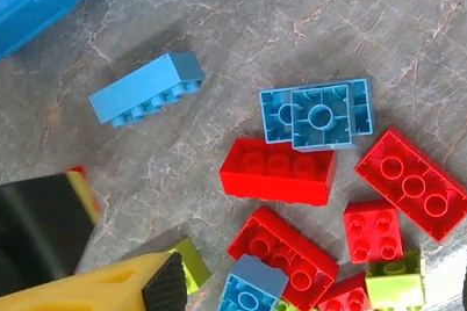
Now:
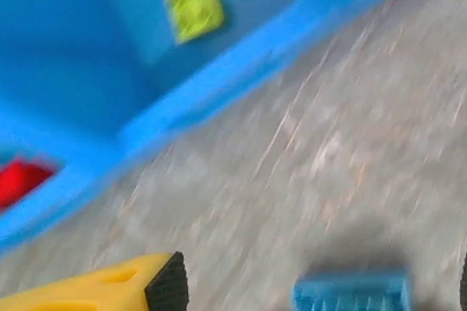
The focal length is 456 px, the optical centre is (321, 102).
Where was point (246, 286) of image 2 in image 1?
[216, 103]
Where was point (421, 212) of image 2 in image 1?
[385, 23]
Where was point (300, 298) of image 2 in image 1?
[269, 100]
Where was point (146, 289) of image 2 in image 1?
on the gripper
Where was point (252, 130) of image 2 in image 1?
out of view
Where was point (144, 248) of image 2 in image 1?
[114, 73]
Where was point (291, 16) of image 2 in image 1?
out of view
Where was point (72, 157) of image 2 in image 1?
out of view
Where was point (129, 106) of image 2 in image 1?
out of view
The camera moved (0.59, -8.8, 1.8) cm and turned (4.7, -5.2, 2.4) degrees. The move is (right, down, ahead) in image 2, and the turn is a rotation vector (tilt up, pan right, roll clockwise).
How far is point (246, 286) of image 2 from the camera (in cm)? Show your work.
Match in image 1: (216, 103)
Lens distortion: small
Corrected for the turn = (216, 103) rotated by (-4.7, 5.2, -2.4) degrees = (259, 144)
Parallax in y = 144 - 286 = -142 px
Pixels from centre = 144 - 102 = 42 px
Depth = (focal length · move down - pixels from centre · move ahead) / parallax = (456 · (-8.8) - 42 · 1.8) / (-142) = (-4012.8 - 75.6) / (-142) = -4088.4 / (-142) = 28.8 cm
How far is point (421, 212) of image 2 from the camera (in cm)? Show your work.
Match in image 1: (385, 23)
Lens distortion: small
Corrected for the turn = (385, 23) rotated by (-4.7, 5.2, -2.4) degrees = (424, 57)
Parallax in y = 57 - 212 = -155 px
Pixels from centre = 57 - 102 = -45 px
Depth = (focal length · move down - pixels from centre · move ahead) / parallax = (456 · (-8.8) - (-45) · 1.8) / (-155) = (-4012.8 - (-81)) / (-155) = -3931.8 / (-155) = 25.4 cm
